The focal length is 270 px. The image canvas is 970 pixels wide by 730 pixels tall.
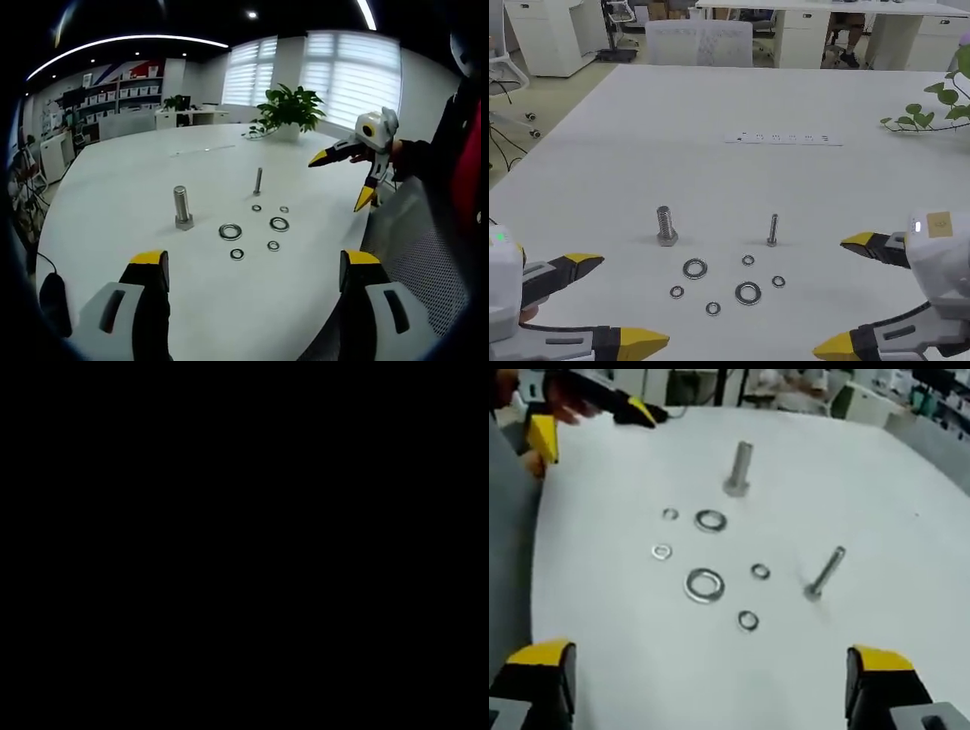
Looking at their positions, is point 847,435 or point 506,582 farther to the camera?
point 847,435

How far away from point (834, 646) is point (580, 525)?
0.273 meters

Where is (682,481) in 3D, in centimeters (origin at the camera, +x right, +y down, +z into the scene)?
(-6.0, -8.9, 34.2)

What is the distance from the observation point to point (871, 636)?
227 millimetres

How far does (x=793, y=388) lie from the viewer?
6.539 feet

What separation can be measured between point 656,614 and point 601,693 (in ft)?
0.256

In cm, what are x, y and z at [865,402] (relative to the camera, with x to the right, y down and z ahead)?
(175.5, -178.0, 271.3)

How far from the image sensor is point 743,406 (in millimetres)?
1966

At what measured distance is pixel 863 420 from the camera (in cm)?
283.8

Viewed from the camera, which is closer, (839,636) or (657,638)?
(657,638)

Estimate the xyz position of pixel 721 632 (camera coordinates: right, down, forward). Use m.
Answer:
(-0.006, 0.065, 0.205)

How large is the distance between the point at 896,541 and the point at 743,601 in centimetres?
27.5

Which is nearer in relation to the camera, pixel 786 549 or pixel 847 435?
pixel 786 549

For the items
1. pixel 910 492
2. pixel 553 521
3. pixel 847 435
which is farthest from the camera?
pixel 847 435

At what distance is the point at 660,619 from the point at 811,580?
5.96 inches

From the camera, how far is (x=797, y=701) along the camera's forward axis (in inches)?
6.88

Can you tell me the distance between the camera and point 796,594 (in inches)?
9.75

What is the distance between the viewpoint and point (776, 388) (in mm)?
1980

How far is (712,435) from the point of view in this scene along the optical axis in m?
0.471

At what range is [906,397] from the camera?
122.44 inches

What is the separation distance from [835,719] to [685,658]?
0.127 meters

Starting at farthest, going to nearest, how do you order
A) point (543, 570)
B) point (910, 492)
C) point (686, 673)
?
point (910, 492)
point (543, 570)
point (686, 673)

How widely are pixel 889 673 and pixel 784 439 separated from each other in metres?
0.538
